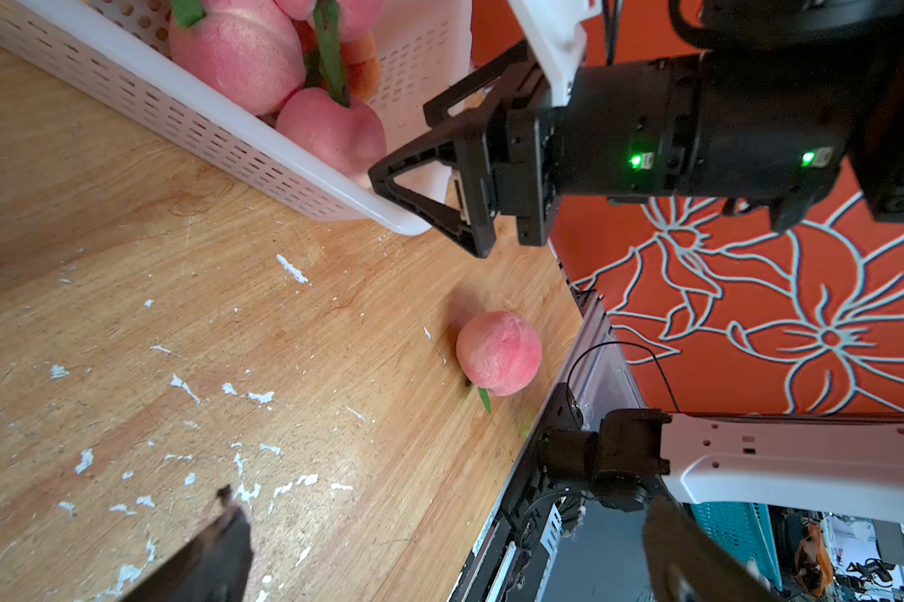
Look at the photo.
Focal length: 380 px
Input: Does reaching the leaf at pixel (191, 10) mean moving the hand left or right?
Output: left
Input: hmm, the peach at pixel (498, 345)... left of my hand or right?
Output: right
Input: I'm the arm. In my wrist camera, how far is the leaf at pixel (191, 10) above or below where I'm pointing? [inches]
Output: up by 5.2
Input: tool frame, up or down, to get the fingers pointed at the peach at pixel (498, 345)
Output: down
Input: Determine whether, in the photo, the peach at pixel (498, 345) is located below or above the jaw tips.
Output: above
